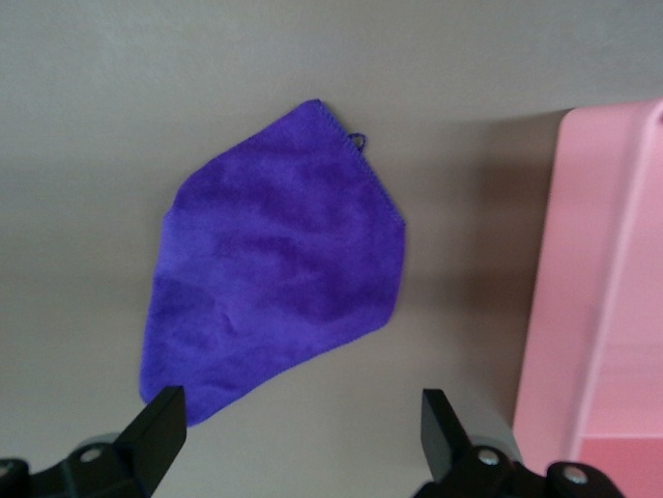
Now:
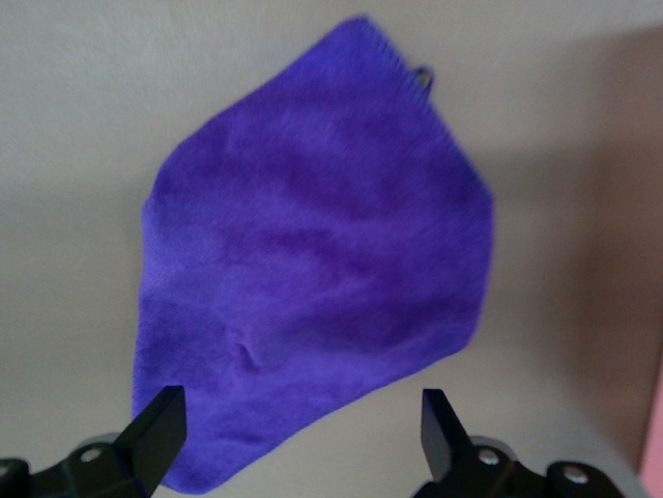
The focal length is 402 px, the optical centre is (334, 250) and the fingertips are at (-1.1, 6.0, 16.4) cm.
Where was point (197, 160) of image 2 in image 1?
[202, 188]
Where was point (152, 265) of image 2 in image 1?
[166, 254]
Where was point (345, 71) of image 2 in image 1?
[305, 134]
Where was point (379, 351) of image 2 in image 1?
[322, 324]
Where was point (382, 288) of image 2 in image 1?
[326, 280]
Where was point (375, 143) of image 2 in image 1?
[323, 182]
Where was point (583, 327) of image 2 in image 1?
[471, 313]
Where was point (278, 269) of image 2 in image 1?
[254, 262]
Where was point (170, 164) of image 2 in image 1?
[184, 189]
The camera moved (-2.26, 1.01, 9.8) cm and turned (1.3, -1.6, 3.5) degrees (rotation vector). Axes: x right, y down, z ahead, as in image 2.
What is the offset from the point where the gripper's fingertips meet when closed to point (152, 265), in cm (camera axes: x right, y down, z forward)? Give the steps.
Same point in image 1: (166, 254)
Lens distortion: small
Corrected for the turn = (166, 254) rotated by (-1.3, 1.6, -3.5) degrees = (180, 273)
Disparity in x = 180 − 152 = 28 px
Pixels from centre = 180 − 334 = -154 px
Depth = (focal length × move right − pixels from centre × move ahead) ÷ disparity = (402 × (-2.26) − (-154) × 9.8) ÷ 28 = (-908.52 − (-1509.2)) ÷ 28 = 600.68 ÷ 28 = 21.5 cm
Right of the camera = (x − centre x) × depth ÷ focal length = (152 − 334) × 21.5 ÷ 402 = -9.7 cm
Down from the camera = (y − centre y) × depth ÷ focal length = (265 − 250) × 21.5 ÷ 402 = 0.8 cm
Offset = (right, down, depth) − fingertips = (-9.7, 0.8, 21.5) − (-1.1, 6.0, 16.4) = (-8.6, -5.2, 5.1) cm
Would closing now pinch that exact spot? no
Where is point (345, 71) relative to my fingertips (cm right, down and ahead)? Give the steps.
Same point in image 1: (305, 134)
Lens distortion: small
Corrected for the turn = (305, 134) rotated by (-1.3, 1.6, -3.5) degrees = (310, 146)
Disparity in y = 146 − 71 = 75 px
Pixels from centre = 146 − 250 = -104 px
Depth = (focal length × move down − pixels from centre × move ahead) ÷ disparity = (402 × 1.01 − (-104) × 9.8) ÷ 75 = (406.02 − (-1019.2)) ÷ 75 = 1425.22 ÷ 75 = 19.0 cm
Right of the camera = (x − centre x) × depth ÷ focal length = (345 − 334) × 19.0 ÷ 402 = 0.5 cm
Down from the camera = (y − centre y) × depth ÷ focal length = (71 − 250) × 19.0 ÷ 402 = -8.5 cm
Offset = (right, down, depth) − fingertips = (0.5, -8.5, 19.0) − (-1.1, 6.0, 16.4) = (1.6, -14.5, 2.6) cm
Would closing now pinch that exact spot? no
